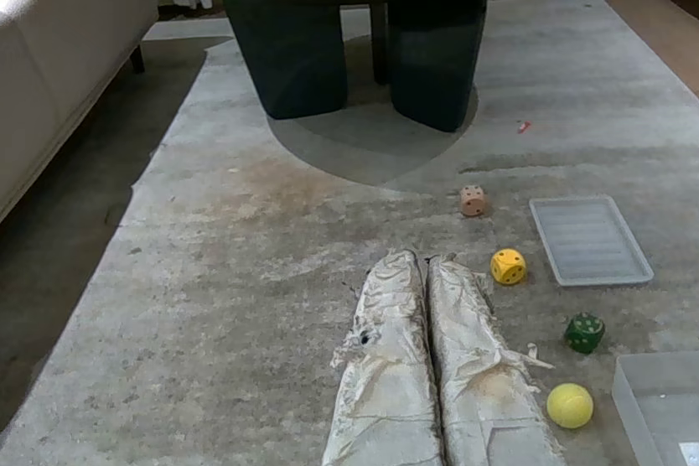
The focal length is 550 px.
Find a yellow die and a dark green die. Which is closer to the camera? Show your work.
Yellow die: at (507, 266), depth ≈ 100.3 cm
Dark green die: at (583, 333), depth ≈ 87.7 cm
Comparison: 87.7 < 100.3
Closer to the camera: dark green die
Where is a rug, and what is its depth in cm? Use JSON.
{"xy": [256, 292], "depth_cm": 106.3}
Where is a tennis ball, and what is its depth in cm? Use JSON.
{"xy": [570, 406], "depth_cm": 77.4}
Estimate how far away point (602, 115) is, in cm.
146.3
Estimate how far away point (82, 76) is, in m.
1.32
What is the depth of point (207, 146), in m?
1.48
